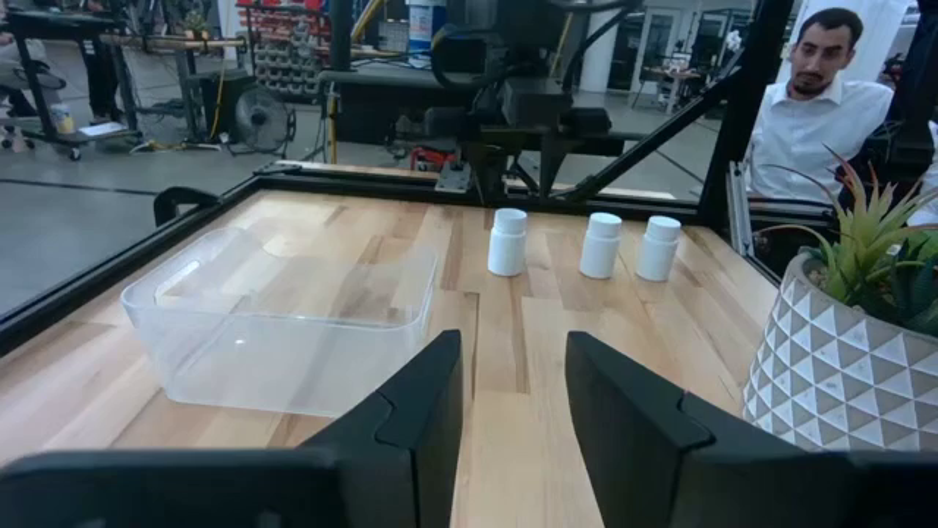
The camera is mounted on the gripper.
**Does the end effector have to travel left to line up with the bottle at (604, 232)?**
No.

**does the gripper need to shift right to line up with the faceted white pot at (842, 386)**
Yes.

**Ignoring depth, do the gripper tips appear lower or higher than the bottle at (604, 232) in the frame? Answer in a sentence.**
In the frame, the gripper tips appear lower than the bottle at (604, 232).

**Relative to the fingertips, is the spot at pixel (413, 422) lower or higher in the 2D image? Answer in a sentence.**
In the 2D image, the spot at pixel (413, 422) appears lower than the fingertips.

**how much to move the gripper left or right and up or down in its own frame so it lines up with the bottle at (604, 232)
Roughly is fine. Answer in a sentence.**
To line the gripper up with the bottle at (604, 232) in its own frame, it should move 12 cm right and 7 cm down.

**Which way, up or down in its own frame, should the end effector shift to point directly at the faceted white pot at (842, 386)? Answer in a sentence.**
In the end effector's frame, the vertical direction toward the faceted white pot at (842, 386) is down.

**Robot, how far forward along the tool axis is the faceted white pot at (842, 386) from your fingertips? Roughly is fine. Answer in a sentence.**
Moving straight along its axis, the tool tip reaches the level of the faceted white pot at (842, 386) after 14 cm.

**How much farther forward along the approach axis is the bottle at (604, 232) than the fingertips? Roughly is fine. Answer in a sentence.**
The forward offset of the bottle at (604, 232) from the gripper's fingertips along the tool axis is 37 cm.

